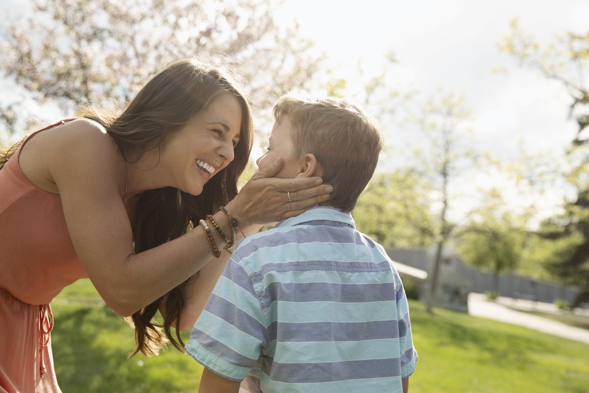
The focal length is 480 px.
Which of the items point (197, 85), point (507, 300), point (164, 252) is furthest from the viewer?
point (507, 300)

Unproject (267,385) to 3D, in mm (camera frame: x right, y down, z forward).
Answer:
(-89, 621, 1602)

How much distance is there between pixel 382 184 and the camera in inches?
802

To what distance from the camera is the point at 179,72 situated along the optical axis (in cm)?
222

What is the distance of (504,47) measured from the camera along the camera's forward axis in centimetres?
1190

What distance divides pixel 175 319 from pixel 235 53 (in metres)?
10.2

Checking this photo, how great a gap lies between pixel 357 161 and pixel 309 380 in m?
0.83

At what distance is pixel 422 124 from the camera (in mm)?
22151

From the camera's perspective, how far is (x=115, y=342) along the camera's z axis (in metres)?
6.75

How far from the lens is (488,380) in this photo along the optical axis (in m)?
8.90

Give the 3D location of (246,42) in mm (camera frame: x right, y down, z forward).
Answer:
(-1188, -3770, 11759)

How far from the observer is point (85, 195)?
1827 millimetres

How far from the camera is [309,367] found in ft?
5.07

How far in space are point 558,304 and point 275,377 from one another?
131 feet

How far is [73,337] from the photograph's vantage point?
6714 mm

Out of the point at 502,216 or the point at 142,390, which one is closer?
the point at 142,390

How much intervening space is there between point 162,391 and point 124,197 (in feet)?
11.7

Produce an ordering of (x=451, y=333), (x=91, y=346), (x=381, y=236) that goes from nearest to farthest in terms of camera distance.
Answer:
(x=91, y=346), (x=451, y=333), (x=381, y=236)

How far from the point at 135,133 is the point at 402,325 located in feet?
4.53

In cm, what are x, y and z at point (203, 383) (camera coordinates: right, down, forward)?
(-30, 61, 157)

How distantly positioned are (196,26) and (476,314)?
19.0 m

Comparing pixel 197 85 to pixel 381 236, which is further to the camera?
pixel 381 236

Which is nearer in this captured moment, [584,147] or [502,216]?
[584,147]
